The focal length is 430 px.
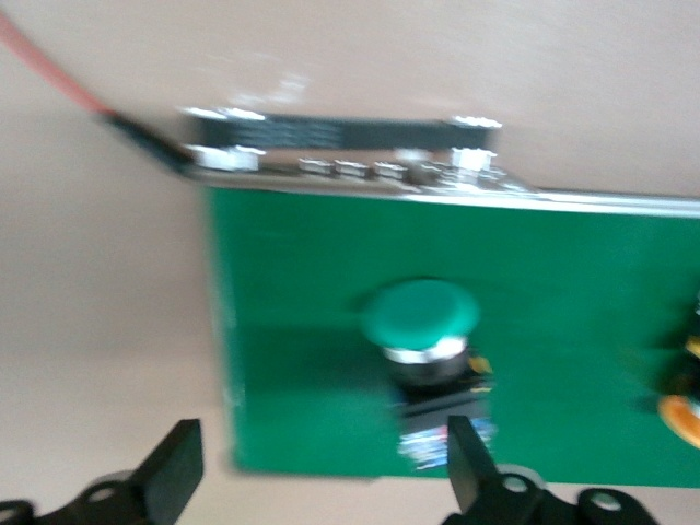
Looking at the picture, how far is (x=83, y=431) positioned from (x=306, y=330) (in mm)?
227

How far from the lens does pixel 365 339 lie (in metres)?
0.188

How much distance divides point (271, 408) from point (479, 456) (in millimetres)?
114

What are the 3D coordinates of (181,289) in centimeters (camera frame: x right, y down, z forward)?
(-10.4, 1.3, 25.5)

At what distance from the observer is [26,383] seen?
0.284 metres

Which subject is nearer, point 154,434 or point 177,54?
point 177,54

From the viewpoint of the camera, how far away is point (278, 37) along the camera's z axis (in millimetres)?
200

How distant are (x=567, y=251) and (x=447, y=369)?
6.9 cm

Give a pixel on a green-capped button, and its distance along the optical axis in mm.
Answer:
(429,352), 179 mm

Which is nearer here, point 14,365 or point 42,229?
point 42,229

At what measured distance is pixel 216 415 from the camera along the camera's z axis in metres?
0.297

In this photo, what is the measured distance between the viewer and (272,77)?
0.679ft

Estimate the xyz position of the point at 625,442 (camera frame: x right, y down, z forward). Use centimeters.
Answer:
(13.6, 8.8, 21.0)

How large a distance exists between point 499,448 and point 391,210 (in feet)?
0.445

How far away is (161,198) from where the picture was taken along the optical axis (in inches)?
9.12

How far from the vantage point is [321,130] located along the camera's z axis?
16.2 cm

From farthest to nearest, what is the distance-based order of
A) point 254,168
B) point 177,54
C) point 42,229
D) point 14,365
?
point 14,365
point 42,229
point 177,54
point 254,168

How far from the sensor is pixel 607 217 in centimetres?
16.4
